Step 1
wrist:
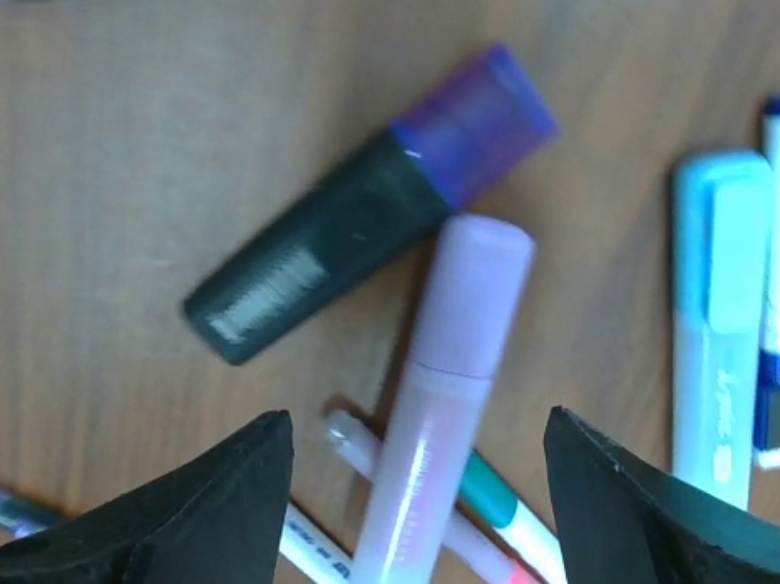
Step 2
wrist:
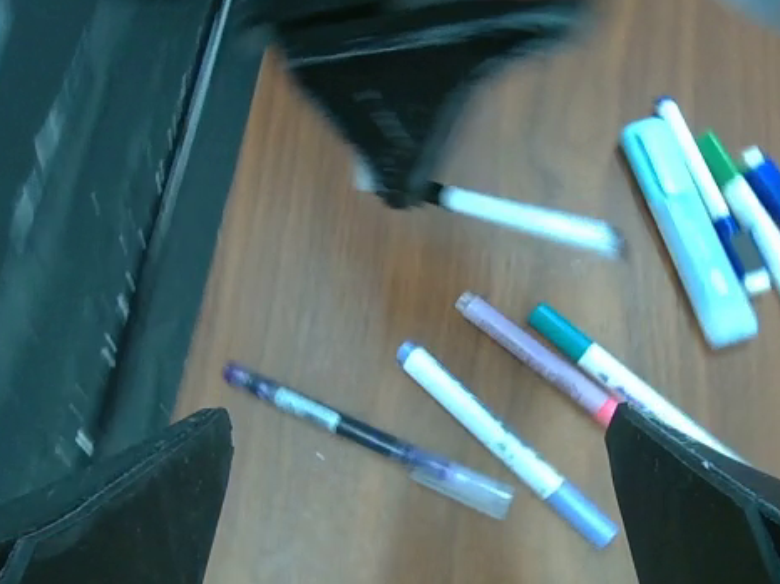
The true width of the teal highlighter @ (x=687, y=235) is 2cm.
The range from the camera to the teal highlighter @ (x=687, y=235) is 31cm.
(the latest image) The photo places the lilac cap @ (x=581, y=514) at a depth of 28cm.
